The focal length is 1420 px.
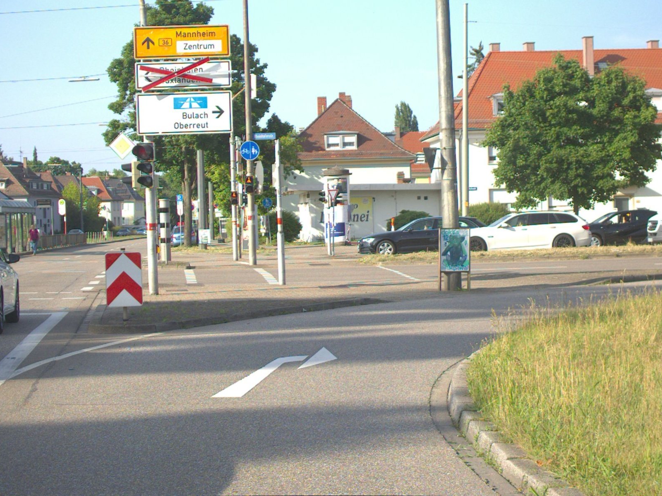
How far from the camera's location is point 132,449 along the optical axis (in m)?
9.71

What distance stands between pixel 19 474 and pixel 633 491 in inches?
151

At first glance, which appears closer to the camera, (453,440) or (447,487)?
(447,487)

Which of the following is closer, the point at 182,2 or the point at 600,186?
the point at 600,186

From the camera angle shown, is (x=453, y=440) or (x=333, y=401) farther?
(x=333, y=401)

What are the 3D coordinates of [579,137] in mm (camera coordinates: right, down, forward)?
(12281, -5469, 70315)

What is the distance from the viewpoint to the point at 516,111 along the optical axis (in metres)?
71.4

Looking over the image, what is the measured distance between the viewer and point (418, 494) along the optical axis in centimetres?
806

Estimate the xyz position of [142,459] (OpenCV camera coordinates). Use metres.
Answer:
(-1.22, 1.37, 9.22)

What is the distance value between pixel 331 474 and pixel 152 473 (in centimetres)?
112

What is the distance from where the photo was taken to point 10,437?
10.2 m

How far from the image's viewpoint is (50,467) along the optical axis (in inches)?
356

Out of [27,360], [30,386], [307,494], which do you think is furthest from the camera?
[27,360]

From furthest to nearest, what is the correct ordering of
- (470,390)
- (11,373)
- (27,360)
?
(27,360) → (11,373) → (470,390)

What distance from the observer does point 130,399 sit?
12462mm

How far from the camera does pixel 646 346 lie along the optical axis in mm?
14121

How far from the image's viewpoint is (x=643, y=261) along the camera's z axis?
38.5 meters

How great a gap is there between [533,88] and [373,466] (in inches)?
2532

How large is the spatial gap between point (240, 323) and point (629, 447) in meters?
12.9

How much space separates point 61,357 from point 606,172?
5526 centimetres

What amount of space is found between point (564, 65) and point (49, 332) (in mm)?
55607

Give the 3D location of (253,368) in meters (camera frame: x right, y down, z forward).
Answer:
(-0.83, 1.28, 15.04)

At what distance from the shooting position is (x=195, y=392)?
12954 mm
